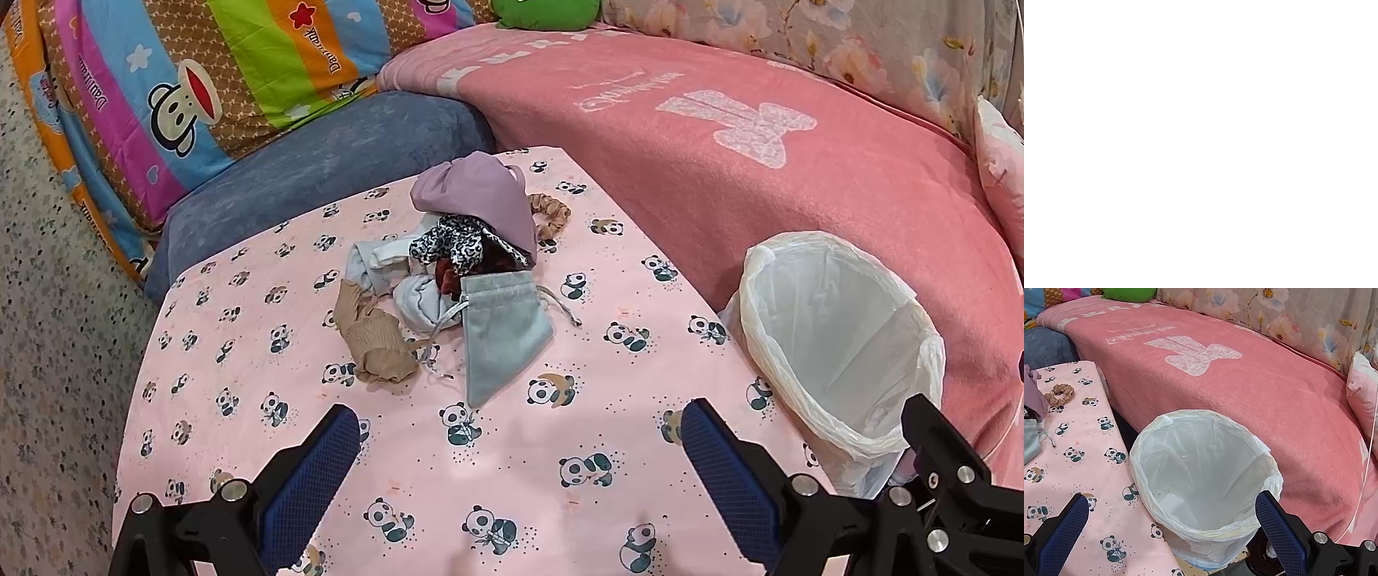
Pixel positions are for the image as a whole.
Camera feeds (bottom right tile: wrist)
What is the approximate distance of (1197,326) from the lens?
769 mm

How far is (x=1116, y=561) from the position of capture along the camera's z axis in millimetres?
195

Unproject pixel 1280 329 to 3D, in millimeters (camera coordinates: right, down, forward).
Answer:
(387, -475, 834)

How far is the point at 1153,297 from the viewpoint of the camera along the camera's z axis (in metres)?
1.10

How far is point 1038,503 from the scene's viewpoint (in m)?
0.21

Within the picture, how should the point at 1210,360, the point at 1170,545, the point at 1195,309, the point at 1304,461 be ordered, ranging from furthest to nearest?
the point at 1195,309, the point at 1210,360, the point at 1304,461, the point at 1170,545

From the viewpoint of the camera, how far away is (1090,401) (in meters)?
0.38

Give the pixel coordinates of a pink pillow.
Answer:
(1362,393)

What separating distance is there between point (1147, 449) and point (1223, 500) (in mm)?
244

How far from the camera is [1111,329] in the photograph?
1.961ft

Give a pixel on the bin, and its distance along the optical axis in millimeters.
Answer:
(1202, 468), 483 millimeters

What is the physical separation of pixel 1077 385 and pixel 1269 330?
86.1 centimetres

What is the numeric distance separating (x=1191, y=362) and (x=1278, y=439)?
28.2 centimetres

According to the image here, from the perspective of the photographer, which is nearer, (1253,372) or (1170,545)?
(1170,545)

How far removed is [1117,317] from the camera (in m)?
0.71

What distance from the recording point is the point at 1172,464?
1.487 ft

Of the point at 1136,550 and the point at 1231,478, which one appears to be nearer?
the point at 1136,550

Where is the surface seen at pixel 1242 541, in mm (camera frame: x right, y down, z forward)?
(72, 174, 294)

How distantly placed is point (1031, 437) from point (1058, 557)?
0.931 feet

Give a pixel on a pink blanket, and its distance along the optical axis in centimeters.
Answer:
(1238, 401), 42.5 centimeters
